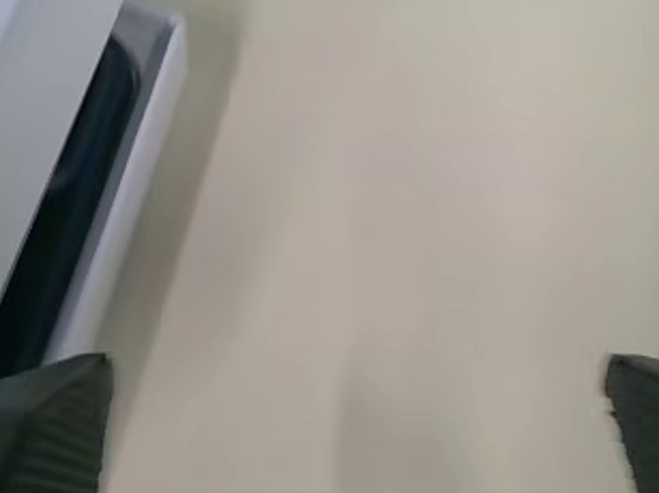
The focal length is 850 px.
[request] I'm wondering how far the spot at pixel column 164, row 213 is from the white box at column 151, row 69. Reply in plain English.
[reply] The estimated distance from the spot at pixel column 164, row 213 to the white box at column 151, row 69 is 3.2 cm.
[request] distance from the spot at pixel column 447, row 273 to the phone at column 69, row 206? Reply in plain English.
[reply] The straight-line distance between the spot at pixel column 447, row 273 and the phone at column 69, row 206 is 8.1 cm.
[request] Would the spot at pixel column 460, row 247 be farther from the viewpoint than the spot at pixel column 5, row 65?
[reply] Yep.
